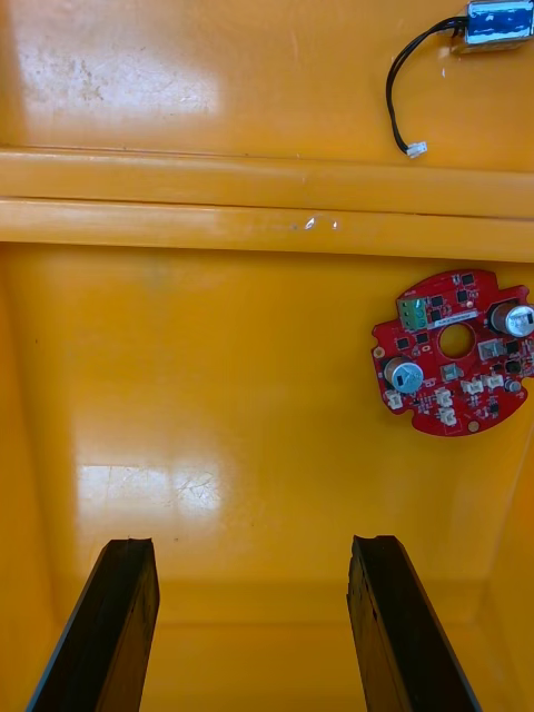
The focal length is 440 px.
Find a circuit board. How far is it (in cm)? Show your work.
Pixel: (488, 384)
Edge pixels: (443, 273), (464, 434)
Span in the image = sqrt((464 - 443)^2 + (434 - 273)^2) = 162 px
True span ≈ 9.0 cm
Depth = focal length * true span / span in the image = 440 * 9.0 / 162 = 24.4 cm
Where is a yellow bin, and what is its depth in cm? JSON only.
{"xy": [195, 263], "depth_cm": 22.3}
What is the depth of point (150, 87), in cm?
19.7
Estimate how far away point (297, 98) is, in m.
0.20
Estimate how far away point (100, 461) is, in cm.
26.1
